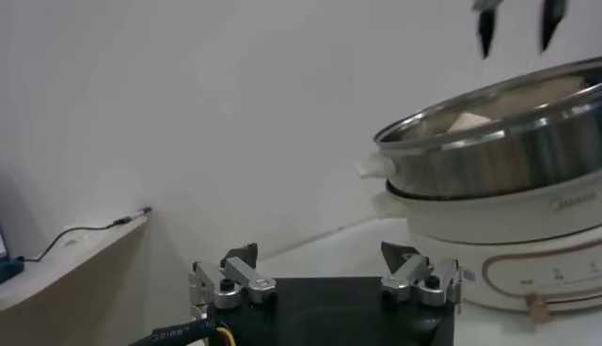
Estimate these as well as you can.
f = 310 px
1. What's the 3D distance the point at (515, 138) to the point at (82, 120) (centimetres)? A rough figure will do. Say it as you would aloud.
eighty-one centimetres
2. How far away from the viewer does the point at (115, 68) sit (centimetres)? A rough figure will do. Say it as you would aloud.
sixty-seven centimetres
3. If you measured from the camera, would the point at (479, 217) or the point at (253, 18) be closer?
the point at (479, 217)
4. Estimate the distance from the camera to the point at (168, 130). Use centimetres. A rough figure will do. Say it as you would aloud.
seventy centimetres
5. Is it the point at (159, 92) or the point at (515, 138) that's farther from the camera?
the point at (159, 92)
